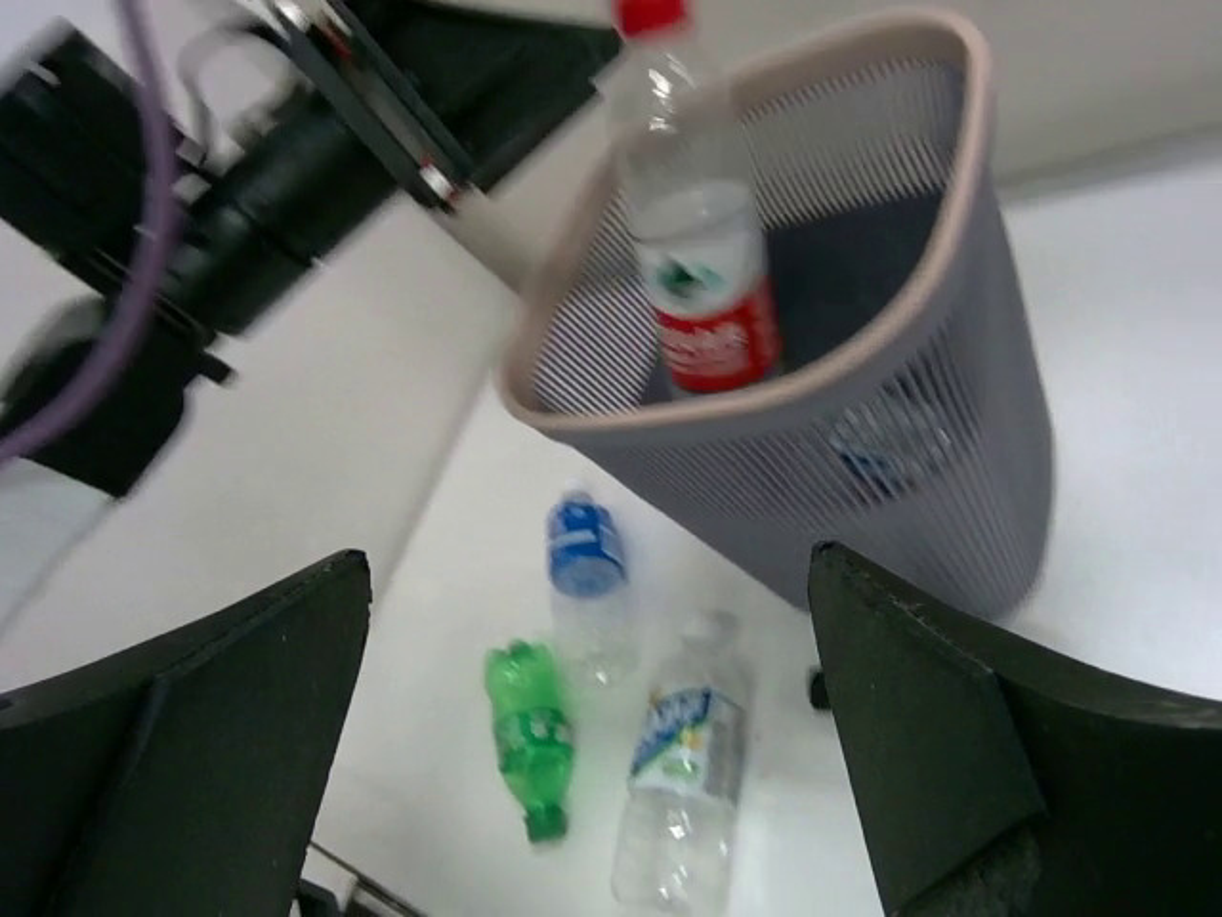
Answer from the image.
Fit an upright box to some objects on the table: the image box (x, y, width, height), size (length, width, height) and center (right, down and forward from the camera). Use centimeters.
1. green plastic bottle: [485, 640, 90, 202], [14.9, 5.4, 5.4], [-6.0, 23.0, 61.5] cm
2. clear bottle blue label: [548, 501, 78, 97], [7.7, 5.5, 6.0], [-1.7, 8.4, 69.2] cm
3. blue plastic bottle: [546, 481, 94, 205], [17.1, 8.8, 5.9], [-2.8, 10.9, 68.2] cm

